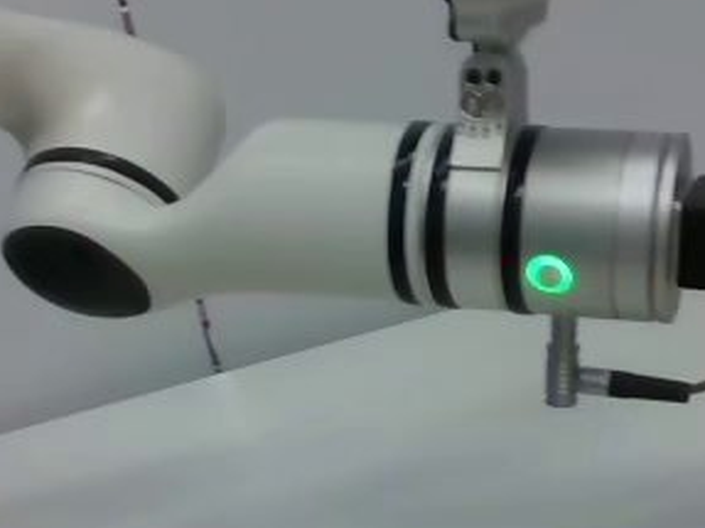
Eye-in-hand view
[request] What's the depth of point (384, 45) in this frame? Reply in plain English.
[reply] 85.6 centimeters or so.
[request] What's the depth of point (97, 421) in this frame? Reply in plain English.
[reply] 83.5 centimeters or so.
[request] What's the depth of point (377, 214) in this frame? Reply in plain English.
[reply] 44.7 centimeters or so.
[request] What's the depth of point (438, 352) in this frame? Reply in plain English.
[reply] 82.8 centimeters or so.
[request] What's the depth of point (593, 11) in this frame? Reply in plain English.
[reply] 87.1 centimeters or so.
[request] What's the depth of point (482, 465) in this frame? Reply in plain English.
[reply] 65.8 centimeters or so.
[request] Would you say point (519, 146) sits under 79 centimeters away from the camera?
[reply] yes
